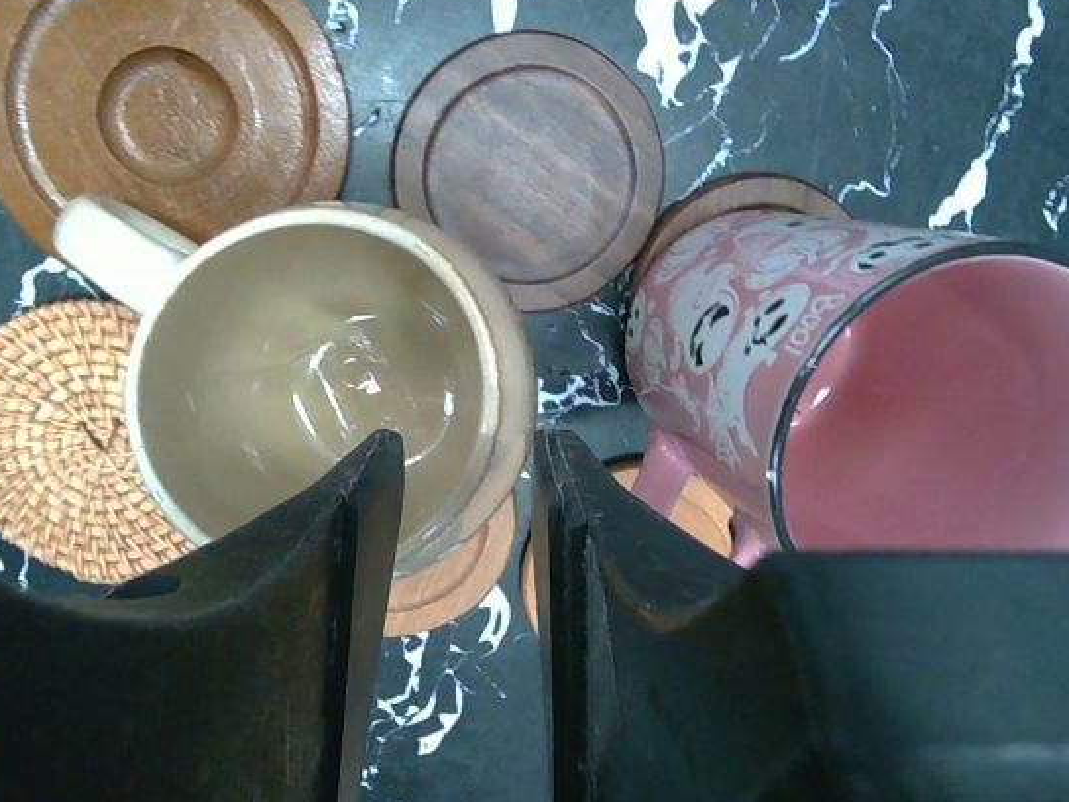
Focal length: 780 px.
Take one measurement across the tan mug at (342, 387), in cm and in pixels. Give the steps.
Physical size ~ 9.1 cm
Edges: (127, 382), (533, 392)
Size in the image = sqrt((533 - 127)**2 + (392 - 382)**2) = 406 px
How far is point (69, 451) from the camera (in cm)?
25.3
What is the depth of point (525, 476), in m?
0.28
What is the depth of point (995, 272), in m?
0.16
